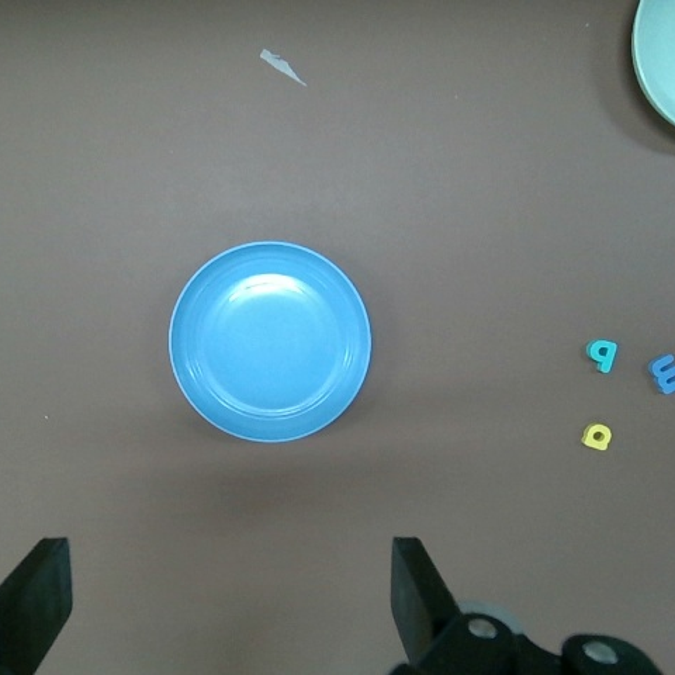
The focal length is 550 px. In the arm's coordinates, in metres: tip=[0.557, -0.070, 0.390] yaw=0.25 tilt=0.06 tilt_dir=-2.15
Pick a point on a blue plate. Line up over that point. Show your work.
Blue plate: at (270, 343)
Spot straight below the gripper: (273, 355)
Gap right in the image: about -0.003 m
Gap up in the image: about 0.012 m
Image right, in the arm's axes = (cos(yaw), sin(yaw)) = (cos(0.25), sin(0.25)) = (0.969, 0.247)
Image up, in the arm's axes = (-sin(yaw), cos(yaw)) = (-0.247, 0.969)
Move = gap right * image right + gap up * image up = -0.003 * (0.969, 0.247) + 0.012 * (-0.247, 0.969) = (-0.006, 0.011) m
New position = tip + move = (0.557, -0.070) + (-0.006, 0.011) = (0.551, -0.059) m
Distance to move = sqrt((-0.006)^2 + 0.011^2) = 0.013 m
Lined up already (within 0.02 m)? 0.013 < 0.02, so yes
